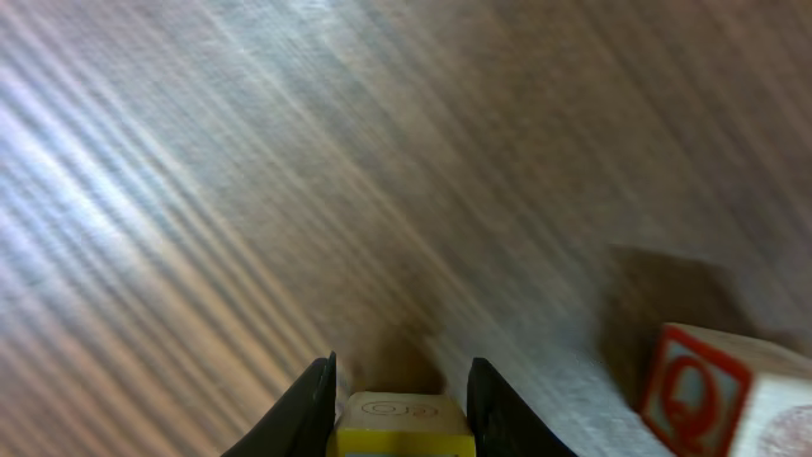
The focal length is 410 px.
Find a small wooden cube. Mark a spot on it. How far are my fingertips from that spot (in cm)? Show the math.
Where the fingertips would meet: at (401, 378), depth: about 9.5 cm
Small wooden cube: at (393, 424), depth: about 8.4 cm
Forward = object depth - fingertip depth = 8.4 - 9.5 = -1.1 cm
Right of the fingertips: about -0.2 cm
Down from the fingertips: about 0.6 cm
Straight-line distance = sqrt(forward^2 + right^2 + down^2) = sqrt((-1.1)^2 + (-0.2)^2 + 0.6^2) = 1.3 cm
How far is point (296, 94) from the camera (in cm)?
10.2
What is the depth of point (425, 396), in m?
0.108
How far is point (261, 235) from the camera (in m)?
0.107
